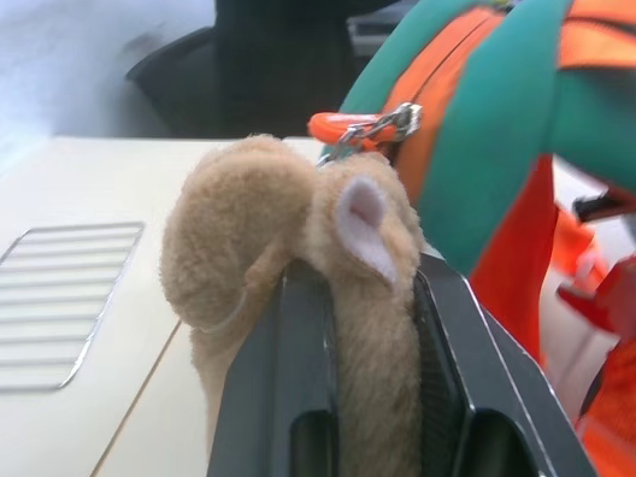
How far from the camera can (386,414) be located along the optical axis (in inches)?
2.75

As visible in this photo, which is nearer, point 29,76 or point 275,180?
point 275,180

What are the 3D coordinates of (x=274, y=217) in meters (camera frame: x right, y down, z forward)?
(-0.008, -0.004, 0.084)

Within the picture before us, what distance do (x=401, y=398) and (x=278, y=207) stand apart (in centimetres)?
3.7

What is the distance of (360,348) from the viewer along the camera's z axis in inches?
2.84

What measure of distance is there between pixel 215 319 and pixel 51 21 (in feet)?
3.09

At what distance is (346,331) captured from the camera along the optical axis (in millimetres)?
74

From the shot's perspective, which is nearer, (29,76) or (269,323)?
(269,323)

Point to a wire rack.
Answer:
(29, 307)

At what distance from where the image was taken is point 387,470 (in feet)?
0.23

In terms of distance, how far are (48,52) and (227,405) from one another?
0.95m

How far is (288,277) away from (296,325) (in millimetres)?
13

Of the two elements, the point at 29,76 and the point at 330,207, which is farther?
the point at 29,76

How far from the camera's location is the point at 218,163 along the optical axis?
85mm

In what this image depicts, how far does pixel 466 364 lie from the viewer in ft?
0.20

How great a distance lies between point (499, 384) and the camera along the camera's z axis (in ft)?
0.20

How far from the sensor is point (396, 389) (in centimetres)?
7.0

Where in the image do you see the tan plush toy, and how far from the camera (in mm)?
(282, 265), 84 mm

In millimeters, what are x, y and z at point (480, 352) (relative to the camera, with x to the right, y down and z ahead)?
(22, 15, 64)
